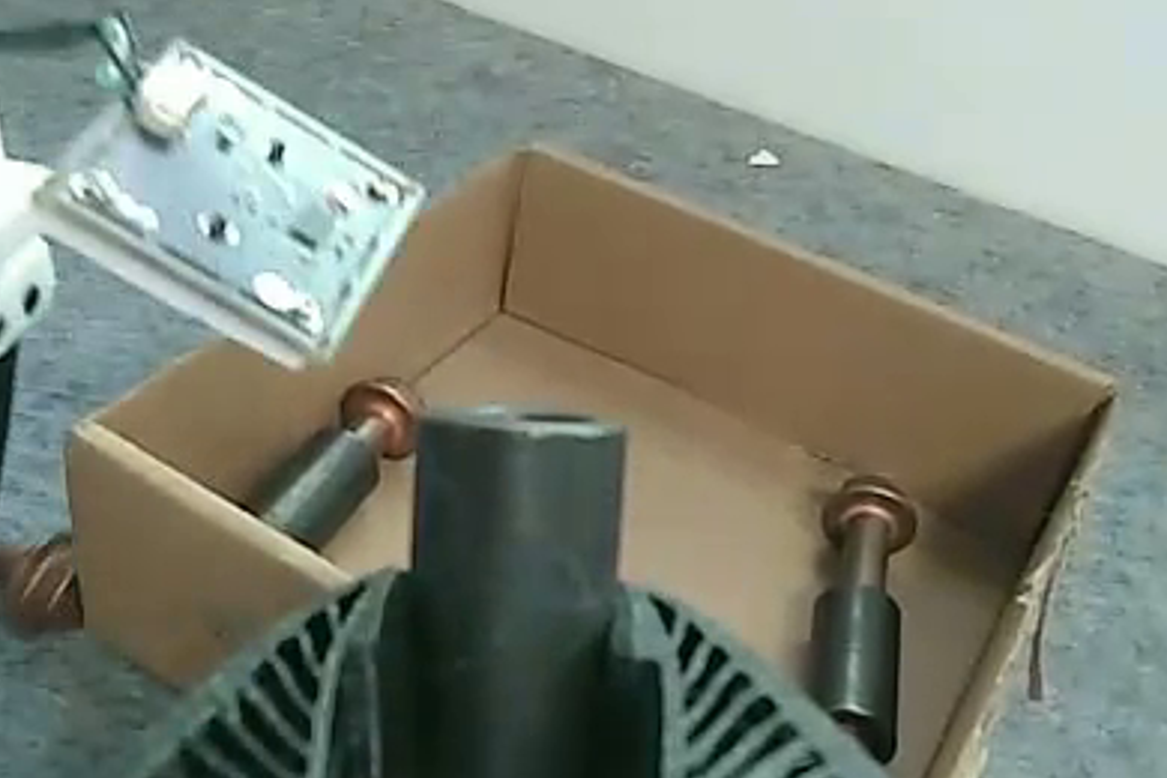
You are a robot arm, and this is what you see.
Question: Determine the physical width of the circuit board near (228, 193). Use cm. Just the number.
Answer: 4

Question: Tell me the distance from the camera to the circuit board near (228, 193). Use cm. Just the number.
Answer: 17

